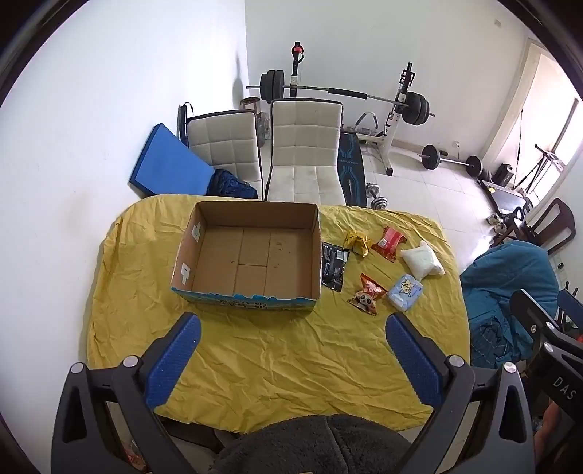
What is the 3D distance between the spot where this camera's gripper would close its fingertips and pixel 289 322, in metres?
0.405

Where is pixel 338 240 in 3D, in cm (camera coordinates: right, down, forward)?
(13.3, -1.9, 63.4)

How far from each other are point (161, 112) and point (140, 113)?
145mm

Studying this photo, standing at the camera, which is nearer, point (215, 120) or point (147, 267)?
point (147, 267)

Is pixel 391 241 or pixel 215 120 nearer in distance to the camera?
pixel 391 241

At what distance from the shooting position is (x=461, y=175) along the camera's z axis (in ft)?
6.831

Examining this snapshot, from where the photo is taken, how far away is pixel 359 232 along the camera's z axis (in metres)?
0.626

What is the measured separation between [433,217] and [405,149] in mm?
1053

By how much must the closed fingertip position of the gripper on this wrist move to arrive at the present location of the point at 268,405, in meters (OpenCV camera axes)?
(-0.053, 0.316, 0.272)

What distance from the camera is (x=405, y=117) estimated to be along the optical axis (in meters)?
1.577

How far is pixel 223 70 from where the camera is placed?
117.6 cm

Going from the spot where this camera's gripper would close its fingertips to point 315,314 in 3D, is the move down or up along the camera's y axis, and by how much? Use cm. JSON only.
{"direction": "down", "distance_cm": 12.9}

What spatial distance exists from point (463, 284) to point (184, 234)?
112.1 centimetres

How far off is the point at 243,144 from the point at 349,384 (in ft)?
3.549

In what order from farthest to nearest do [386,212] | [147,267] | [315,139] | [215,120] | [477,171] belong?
1. [477,171]
2. [315,139]
3. [215,120]
4. [386,212]
5. [147,267]

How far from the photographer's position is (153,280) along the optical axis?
1.751ft

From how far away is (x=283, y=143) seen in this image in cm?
116.4

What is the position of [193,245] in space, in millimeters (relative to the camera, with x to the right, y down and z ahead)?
(-262, -4, 553)

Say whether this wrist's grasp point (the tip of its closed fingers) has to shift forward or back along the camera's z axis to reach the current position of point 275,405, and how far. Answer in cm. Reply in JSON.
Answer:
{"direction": "forward", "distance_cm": 27.1}

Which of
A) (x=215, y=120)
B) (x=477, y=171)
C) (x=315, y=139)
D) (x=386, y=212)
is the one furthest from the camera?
(x=477, y=171)

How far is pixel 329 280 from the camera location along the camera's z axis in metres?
0.569

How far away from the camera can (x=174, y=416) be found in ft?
1.182

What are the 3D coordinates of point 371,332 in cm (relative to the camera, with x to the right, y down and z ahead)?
(19.3, 21.1, 49.8)

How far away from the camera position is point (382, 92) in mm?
1665

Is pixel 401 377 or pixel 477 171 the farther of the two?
pixel 477 171

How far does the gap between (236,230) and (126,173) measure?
491 mm

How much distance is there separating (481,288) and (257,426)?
104.5cm
